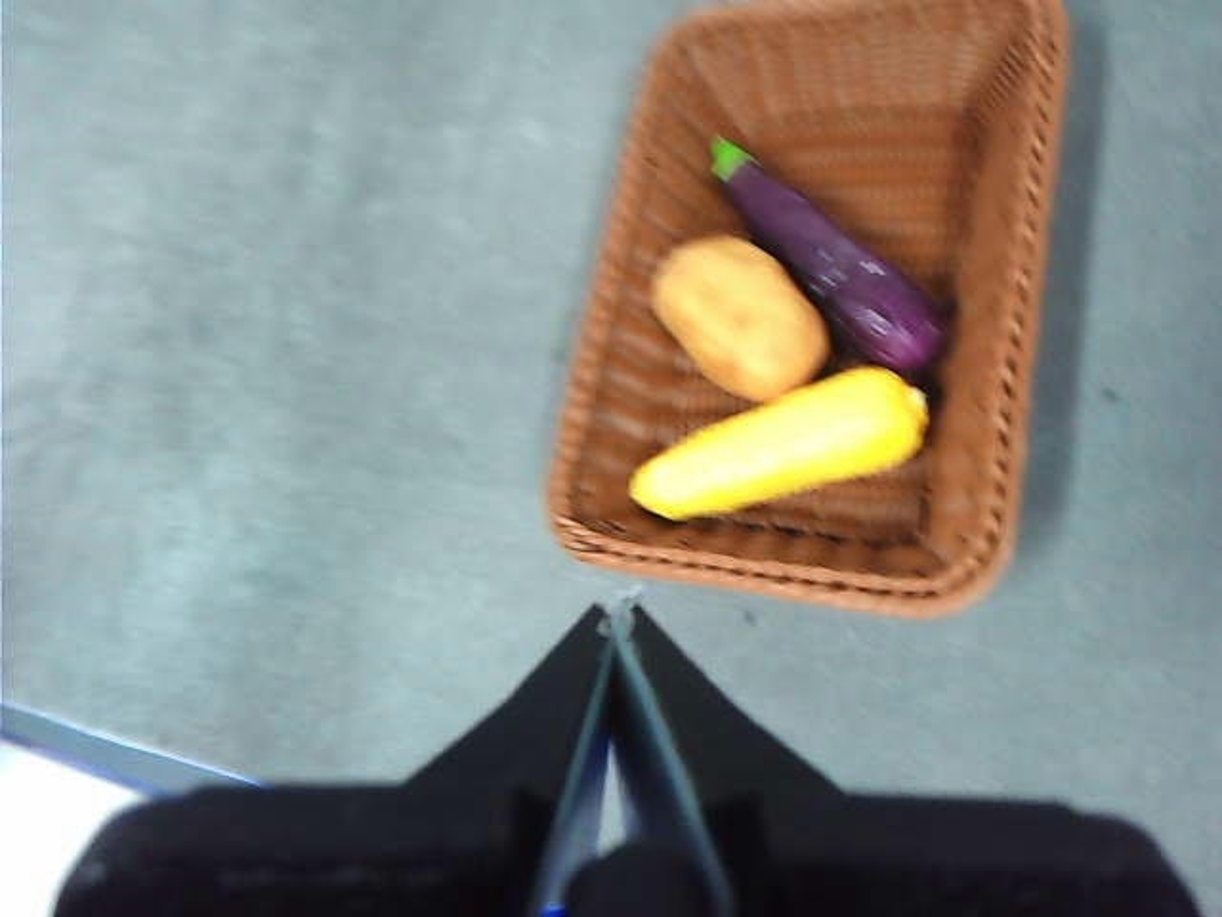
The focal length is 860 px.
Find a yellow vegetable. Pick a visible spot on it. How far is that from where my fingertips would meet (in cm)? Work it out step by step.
Where the fingertips would meet: at (625, 621), depth ≈ 13.4 cm
Yellow vegetable: at (785, 444), depth ≈ 37.1 cm
Forward = object depth - fingertip depth = 37.1 - 13.4 = 23.7 cm
Right of the fingertips ≈ 6.9 cm
Down from the fingertips ≈ -3.1 cm
Distance = √(forward² + right² + down²) = √(23.7² + 6.9² + (-3.1)²) = 24.9 cm
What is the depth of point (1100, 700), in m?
0.347
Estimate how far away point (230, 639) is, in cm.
50.0
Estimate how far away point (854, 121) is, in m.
0.451
